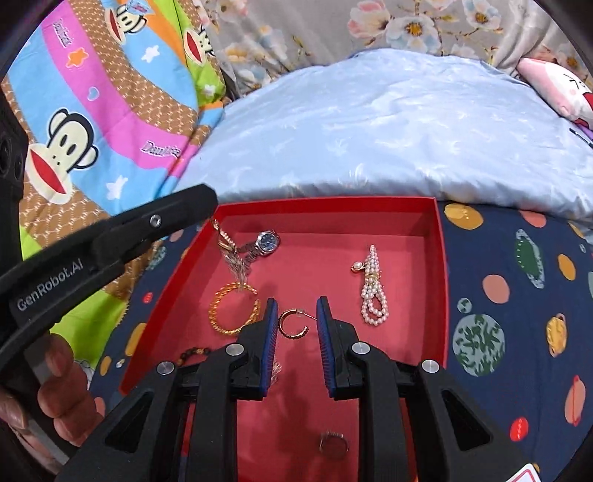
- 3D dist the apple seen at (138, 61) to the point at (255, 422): can't see any apple
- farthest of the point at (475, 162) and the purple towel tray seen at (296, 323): not visible
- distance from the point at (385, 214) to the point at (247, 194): 0.179 m
